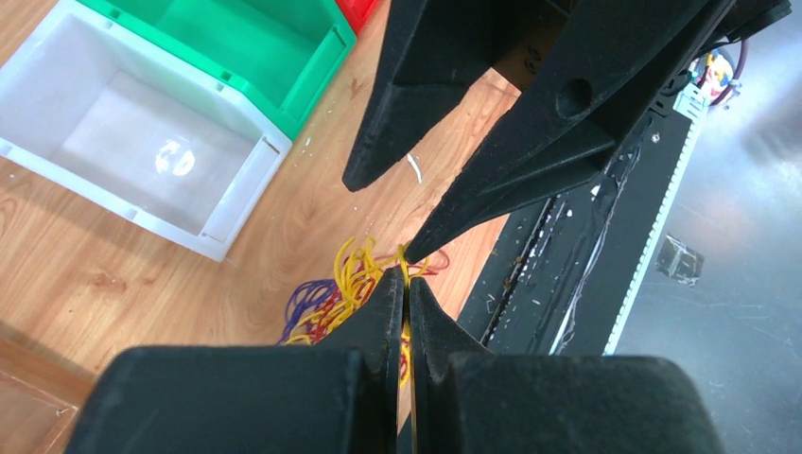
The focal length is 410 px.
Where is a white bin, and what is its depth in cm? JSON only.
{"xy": [124, 125], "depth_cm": 35.9}
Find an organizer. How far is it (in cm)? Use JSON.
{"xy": [271, 44], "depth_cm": 39.8}
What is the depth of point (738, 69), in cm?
51.7
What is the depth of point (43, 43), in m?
0.285
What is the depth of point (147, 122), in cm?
36.3
